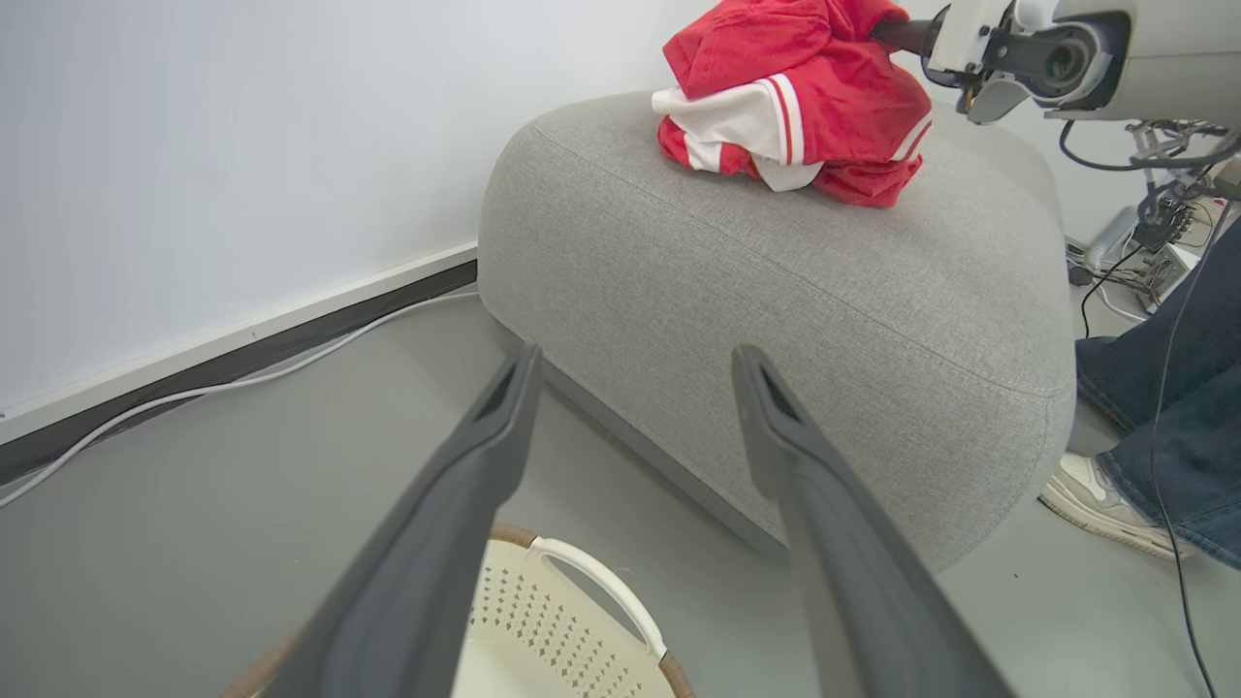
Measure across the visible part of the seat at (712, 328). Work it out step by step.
Actual span ≈ 49.3 cm
Endpoints: (495, 320), (1071, 343)
Span in the image = √((1071 − 495)² + (343 − 320)²) = 576 px
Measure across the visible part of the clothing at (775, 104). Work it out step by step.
Actual span ≈ 19.8 cm
Endpoints: (652, 104), (931, 104)
Span in the image = 931 − 652 = 279 px
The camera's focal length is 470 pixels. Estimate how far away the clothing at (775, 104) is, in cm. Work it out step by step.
Depth = focal length × actual span / span in the image = 470 × 19.8 / 279 = 33.4 cm
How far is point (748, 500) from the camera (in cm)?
39.8
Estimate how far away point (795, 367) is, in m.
0.330
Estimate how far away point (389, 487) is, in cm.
44.5
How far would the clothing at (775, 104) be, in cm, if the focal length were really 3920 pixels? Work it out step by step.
Depth = focal length × actual span / span in the image = 3920 × 19.8 / 279 = 278.2 cm
